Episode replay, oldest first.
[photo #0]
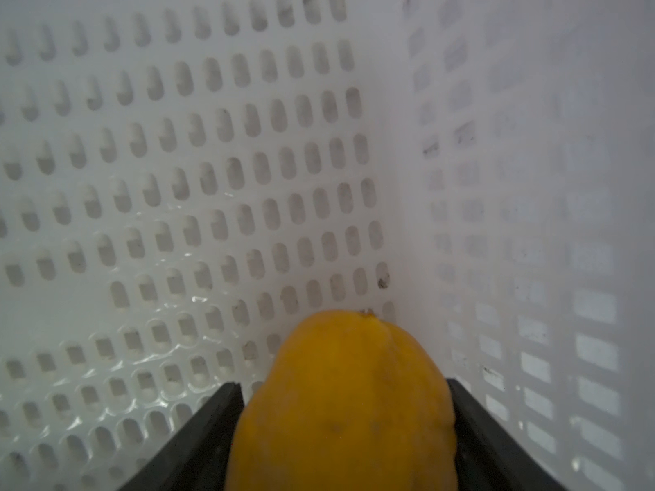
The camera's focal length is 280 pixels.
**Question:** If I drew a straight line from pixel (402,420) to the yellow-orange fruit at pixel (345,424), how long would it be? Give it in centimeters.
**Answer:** 1.4

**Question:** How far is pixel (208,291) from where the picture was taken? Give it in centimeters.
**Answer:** 10.6

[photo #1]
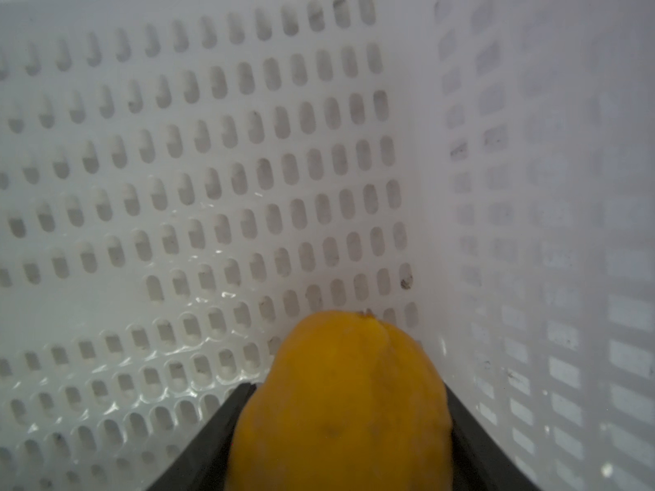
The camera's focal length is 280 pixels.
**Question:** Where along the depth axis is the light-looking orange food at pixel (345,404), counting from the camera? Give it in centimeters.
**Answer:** 6.4

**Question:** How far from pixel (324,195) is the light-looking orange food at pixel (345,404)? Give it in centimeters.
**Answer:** 6.9

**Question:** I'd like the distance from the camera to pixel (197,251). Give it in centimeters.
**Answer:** 10.6

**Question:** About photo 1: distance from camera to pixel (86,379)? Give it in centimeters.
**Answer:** 11.0

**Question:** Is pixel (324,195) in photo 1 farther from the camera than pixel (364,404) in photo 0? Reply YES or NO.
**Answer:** YES

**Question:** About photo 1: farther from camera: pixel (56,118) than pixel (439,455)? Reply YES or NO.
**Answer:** YES

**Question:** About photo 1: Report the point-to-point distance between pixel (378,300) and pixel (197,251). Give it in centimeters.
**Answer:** 7.4

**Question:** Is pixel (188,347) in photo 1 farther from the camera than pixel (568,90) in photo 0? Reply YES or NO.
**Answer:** YES

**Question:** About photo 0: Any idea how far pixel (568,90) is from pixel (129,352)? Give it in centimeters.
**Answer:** 15.1

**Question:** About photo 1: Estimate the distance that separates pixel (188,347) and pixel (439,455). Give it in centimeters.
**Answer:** 9.3

